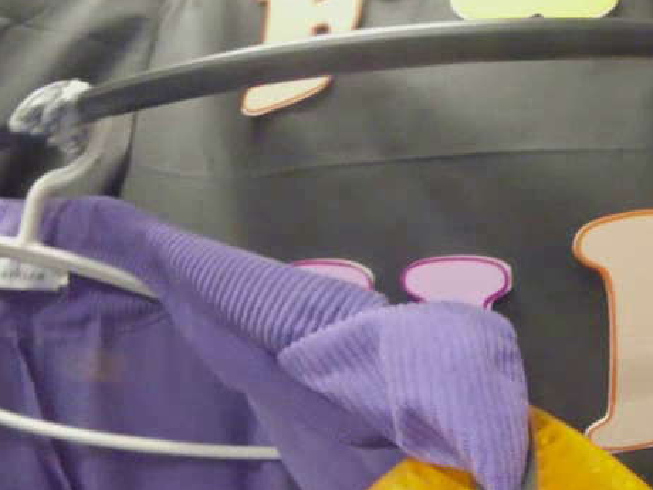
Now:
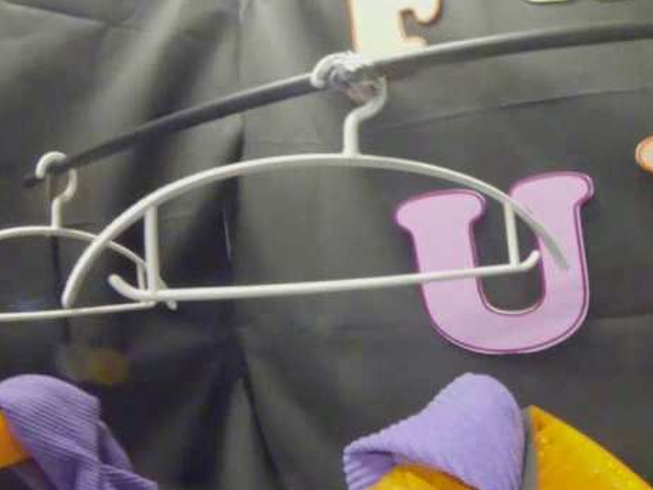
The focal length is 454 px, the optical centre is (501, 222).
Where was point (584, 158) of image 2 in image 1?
[505, 239]
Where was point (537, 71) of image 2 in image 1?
[460, 114]
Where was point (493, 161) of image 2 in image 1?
[389, 230]
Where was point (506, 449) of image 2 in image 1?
on the gripper
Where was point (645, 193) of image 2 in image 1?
[582, 296]
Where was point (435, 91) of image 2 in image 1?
[335, 130]
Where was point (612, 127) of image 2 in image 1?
[549, 199]
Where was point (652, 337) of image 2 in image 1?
hidden
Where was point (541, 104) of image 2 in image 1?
[458, 158]
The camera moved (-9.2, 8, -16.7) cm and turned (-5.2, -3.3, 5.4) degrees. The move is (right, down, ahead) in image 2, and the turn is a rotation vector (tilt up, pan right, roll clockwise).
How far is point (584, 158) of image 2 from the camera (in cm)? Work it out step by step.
In image 1: (505, 239)
Lens distortion: too large to triangulate
Estimated depth ≈ 66.2 cm
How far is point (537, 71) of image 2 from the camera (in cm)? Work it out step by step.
In image 1: (460, 114)
Lens distortion: too large to triangulate
Estimated depth ≈ 68.9 cm
